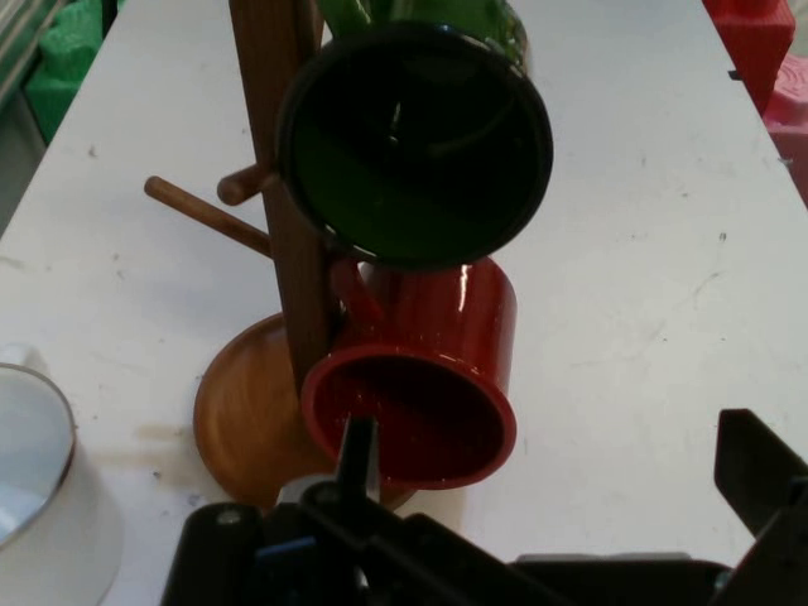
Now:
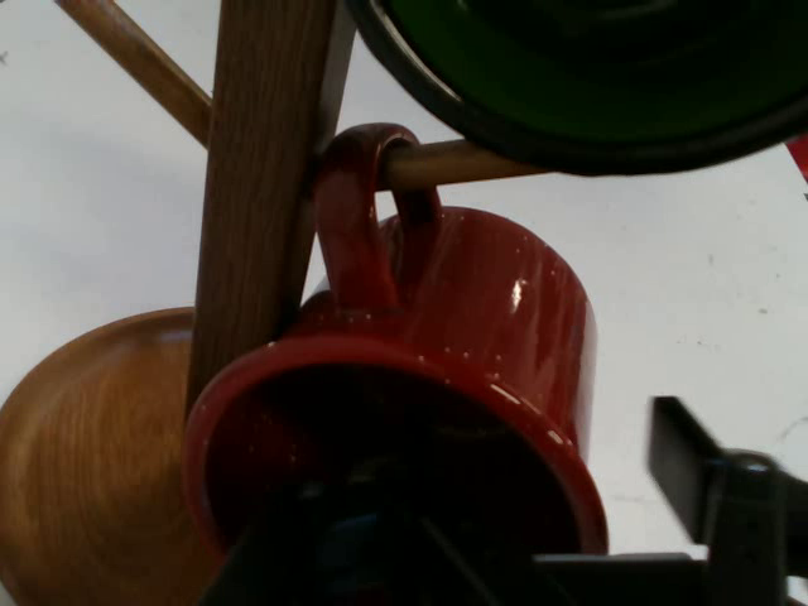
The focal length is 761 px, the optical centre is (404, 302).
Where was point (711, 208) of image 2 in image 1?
[646, 115]
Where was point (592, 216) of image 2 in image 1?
hidden
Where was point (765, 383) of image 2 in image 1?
[684, 256]
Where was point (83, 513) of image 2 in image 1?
[256, 449]
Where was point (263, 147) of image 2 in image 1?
[299, 259]
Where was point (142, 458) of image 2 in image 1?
[277, 412]
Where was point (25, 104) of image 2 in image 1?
[123, 186]
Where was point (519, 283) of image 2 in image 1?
[448, 284]
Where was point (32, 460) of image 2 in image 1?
[219, 427]
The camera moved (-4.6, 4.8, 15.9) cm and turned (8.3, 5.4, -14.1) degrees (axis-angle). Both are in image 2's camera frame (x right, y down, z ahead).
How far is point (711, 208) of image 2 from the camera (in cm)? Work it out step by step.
In image 1: (646, 115)
Lens distortion: small
With the camera's turn undone = (646, 115) rotated by (-8.3, -5.4, 14.1) degrees = (589, 284)
Disparity in x = 589 - 711 = -122 px
Pixels from centre = 589 - 404 = 185 px
Depth = (focal length * move right - pixels from centre * move ahead) / disparity = (761 * (-4.6) - 185 * 15.9) / (-122) = (-3500.6 - 2941.5) / (-122) = -6442.1 / (-122) = 52.8 cm
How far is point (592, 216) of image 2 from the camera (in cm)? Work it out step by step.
In image 1: hidden, so can't triangulate
Estimated depth ~ 48.3 cm
